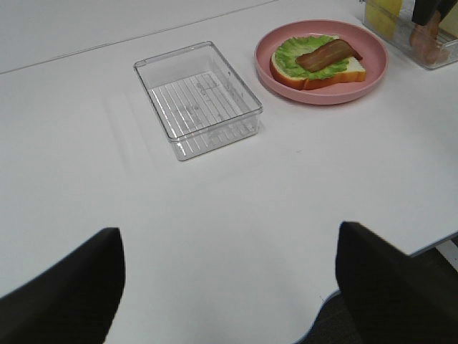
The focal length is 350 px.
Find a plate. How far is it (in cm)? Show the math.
Pixel: (365, 42)
Edge pixels: (255, 62), (387, 62)
Size in pixels = 387 − 255 = 132 px
Actual size ≈ 20.4 cm
Depth = focal length × actual size ÷ size in pixels = 350 × 20.4 ÷ 132 = 54.1 cm
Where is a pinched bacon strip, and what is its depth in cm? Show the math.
Pixel: (336, 50)
Edge pixels: (297, 62), (353, 48)
Size in pixels = √((353 − 297)² + (62 − 48)²) = 58 px
Actual size ≈ 9.3 cm
Depth = focal length × actual size ÷ size in pixels = 350 × 9.3 ÷ 58 = 56.1 cm
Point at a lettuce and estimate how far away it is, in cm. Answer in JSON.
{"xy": [295, 46], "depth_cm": 59.2}
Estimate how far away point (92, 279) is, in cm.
9.5
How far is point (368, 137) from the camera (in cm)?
48.7
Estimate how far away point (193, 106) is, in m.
0.55
